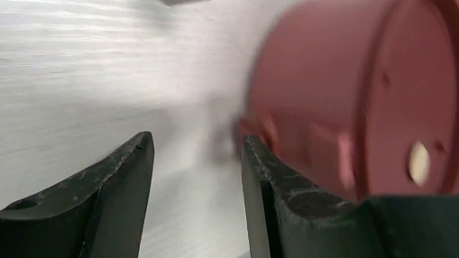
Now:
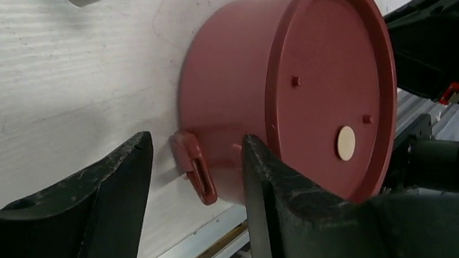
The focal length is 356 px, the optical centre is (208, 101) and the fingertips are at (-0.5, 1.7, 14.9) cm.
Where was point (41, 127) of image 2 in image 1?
[116, 126]
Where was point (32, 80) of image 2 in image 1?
[114, 76]
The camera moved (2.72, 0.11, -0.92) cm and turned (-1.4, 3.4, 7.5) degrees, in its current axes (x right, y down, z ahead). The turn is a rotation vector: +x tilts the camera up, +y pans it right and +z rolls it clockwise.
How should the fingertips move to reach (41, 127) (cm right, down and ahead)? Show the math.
Match in image 1: (116, 126)
Lens distortion: small
Corrected for the turn = (116, 126) rotated by (1.4, -3.4, -7.5) degrees = (97, 131)
Parallax in x = 97 - 41 = 56 px
Pixels from centre = 97 - 208 = -111 px
Depth = (focal length * move right - pixels from centre * move ahead) / parallax = (356 * 2.72 - (-111) * (-0.92)) / 56 = (968.32 - 102.12) / 56 = 866.2 / 56 = 15.5 cm
Right of the camera = (x - centre x) * depth / focal length = (41 - 208) * 15.5 / 356 = -7.3 cm
Down from the camera = (y - centre y) * depth / focal length = (127 - 101) * 15.5 / 356 = 1.1 cm
Offset = (right, down, depth) - fingertips = (-7.3, 1.1, 15.5) - (-0.5, 1.7, 14.9) = (-6.8, -0.6, 0.6) cm
Between the fingers? no
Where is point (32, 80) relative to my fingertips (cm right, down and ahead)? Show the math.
Match in image 1: (114, 76)
Lens distortion: small
Corrected for the turn = (114, 76) rotated by (1.4, -3.4, -7.5) degrees = (88, 81)
Parallax in x = 88 - 32 = 56 px
Pixels from centre = 88 - 208 = -120 px
Depth = (focal length * move right - pixels from centre * move ahead) / parallax = (356 * 2.72 - (-120) * (-0.92)) / 56 = (968.32 - 110.4) / 56 = 857.92 / 56 = 15.3 cm
Right of the camera = (x - centre x) * depth / focal length = (32 - 208) * 15.3 / 356 = -7.6 cm
Down from the camera = (y - centre y) * depth / focal length = (80 - 101) * 15.3 / 356 = -0.9 cm
Offset = (right, down, depth) - fingertips = (-7.6, -0.9, 15.3) - (-0.5, 1.7, 14.9) = (-7.1, -2.6, 0.4) cm
Between the fingers? no
